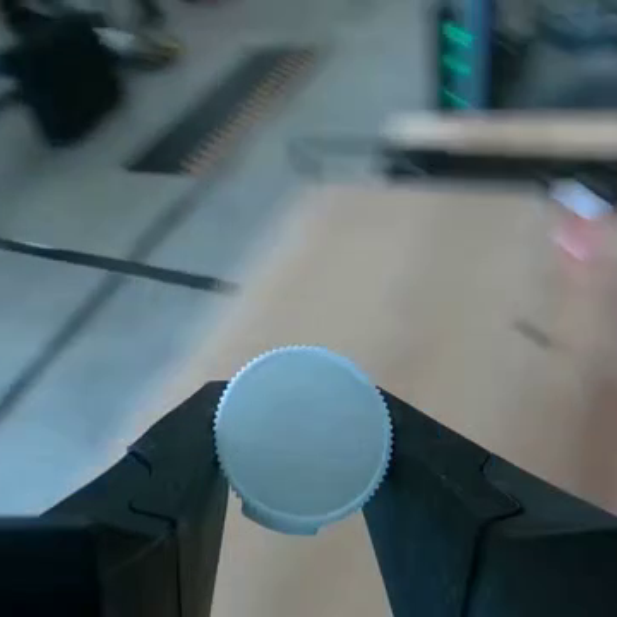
Width of the white-capped medicine bottle please. Report lengths in inches. around 1.0 in
Looking at this photo, what's the depth of the white-capped medicine bottle in inches? around 3.2 in
